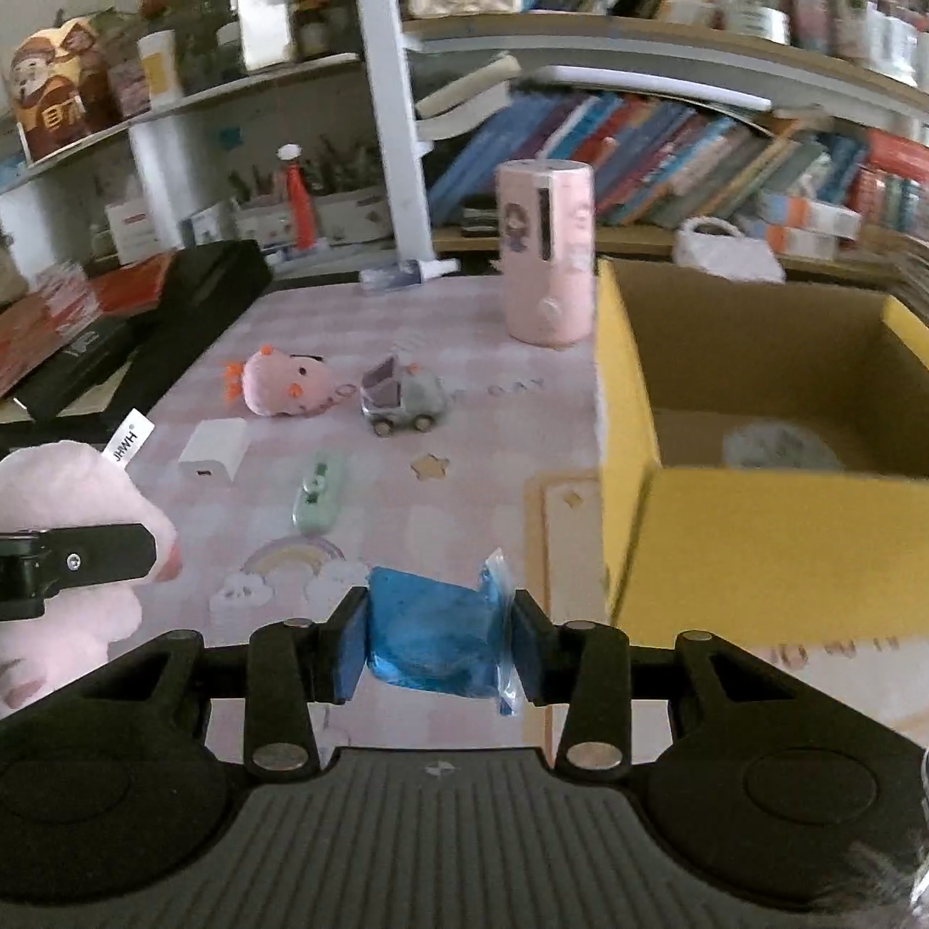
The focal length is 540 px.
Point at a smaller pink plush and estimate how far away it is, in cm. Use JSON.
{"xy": [278, 385], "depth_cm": 39.5}
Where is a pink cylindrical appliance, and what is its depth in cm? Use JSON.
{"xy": [544, 198], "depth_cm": 37.1}
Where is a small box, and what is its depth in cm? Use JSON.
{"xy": [219, 443], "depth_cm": 36.4}
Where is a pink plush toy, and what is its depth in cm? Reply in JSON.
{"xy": [60, 498], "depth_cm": 13.2}
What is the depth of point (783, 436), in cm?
28.6
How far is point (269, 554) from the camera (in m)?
0.307
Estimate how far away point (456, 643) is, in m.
0.116
